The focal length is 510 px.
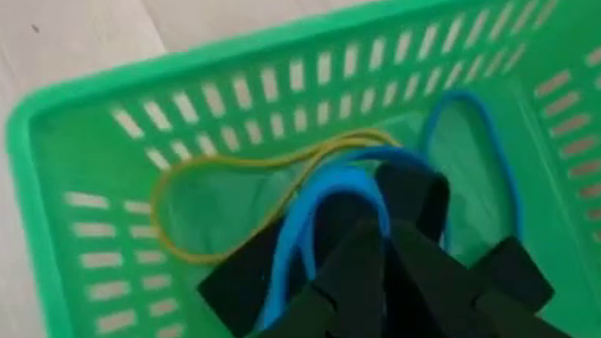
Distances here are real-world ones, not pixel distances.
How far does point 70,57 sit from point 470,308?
154mm

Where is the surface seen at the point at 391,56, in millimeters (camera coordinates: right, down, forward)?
(24, -30, 132)

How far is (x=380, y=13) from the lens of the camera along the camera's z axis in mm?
116

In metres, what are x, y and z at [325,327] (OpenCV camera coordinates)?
(0.003, 0.019, 0.063)

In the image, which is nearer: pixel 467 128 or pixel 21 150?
pixel 21 150

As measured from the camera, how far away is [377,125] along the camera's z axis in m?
0.168

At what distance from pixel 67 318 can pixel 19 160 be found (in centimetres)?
3.3

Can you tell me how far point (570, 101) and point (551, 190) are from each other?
0.030 meters

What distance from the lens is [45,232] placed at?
105mm

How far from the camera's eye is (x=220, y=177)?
16.2cm

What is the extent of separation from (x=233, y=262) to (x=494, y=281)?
0.241 ft

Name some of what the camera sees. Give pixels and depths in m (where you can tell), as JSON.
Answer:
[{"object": "green basket", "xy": [73, 130], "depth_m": 0.118}, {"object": "blue rubber band", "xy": [326, 214]}, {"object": "yellow band", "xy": [249, 172]}]

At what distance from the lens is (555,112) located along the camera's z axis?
0.519 ft

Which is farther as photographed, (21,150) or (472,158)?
(472,158)

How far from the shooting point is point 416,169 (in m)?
0.142

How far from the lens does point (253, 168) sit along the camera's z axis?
163mm

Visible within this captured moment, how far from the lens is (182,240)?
158mm

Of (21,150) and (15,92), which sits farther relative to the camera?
(15,92)
